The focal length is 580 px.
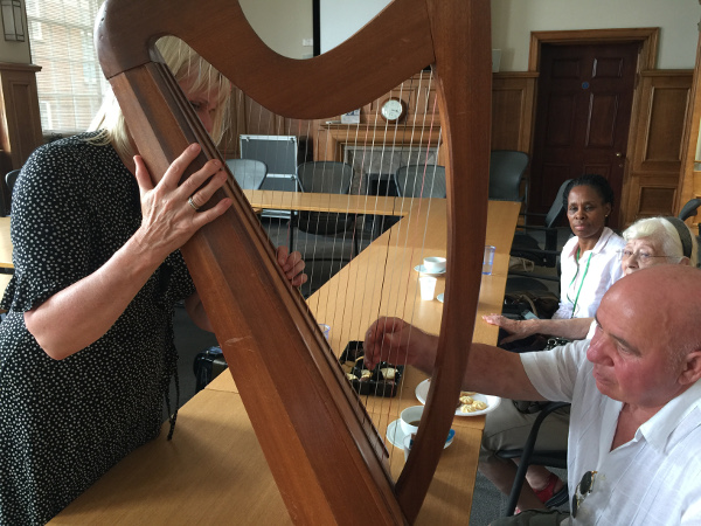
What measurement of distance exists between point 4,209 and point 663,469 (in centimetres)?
518

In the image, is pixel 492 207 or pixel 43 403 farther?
pixel 492 207

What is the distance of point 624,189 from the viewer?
6.84 meters

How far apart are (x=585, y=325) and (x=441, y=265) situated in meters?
0.58

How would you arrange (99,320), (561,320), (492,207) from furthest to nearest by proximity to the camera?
(492,207)
(561,320)
(99,320)

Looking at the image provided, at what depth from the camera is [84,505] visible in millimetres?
933

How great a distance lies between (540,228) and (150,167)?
3527 millimetres

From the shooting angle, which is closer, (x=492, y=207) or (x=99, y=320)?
(x=99, y=320)

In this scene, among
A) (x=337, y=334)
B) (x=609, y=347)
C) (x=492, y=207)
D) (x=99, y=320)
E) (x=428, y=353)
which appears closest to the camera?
(x=99, y=320)

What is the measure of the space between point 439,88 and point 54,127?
6.32 meters

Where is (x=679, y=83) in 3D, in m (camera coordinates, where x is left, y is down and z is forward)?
(-3.55, -1.94, 6.29)

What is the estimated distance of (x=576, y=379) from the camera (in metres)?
1.26

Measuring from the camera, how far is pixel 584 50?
22.2 ft

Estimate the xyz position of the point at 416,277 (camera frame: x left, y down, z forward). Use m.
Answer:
(-0.27, 0.06, 2.36)

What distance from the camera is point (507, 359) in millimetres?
1321

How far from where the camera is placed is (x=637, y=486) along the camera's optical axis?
0.97m

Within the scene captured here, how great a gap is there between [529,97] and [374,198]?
3.12m

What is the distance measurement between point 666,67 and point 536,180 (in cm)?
183

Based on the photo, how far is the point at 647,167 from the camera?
6660 millimetres

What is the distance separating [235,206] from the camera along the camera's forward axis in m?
0.83

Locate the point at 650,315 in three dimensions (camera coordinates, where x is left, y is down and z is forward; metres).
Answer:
(-0.48, 0.08, 0.94)

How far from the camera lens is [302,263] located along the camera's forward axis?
3.64ft
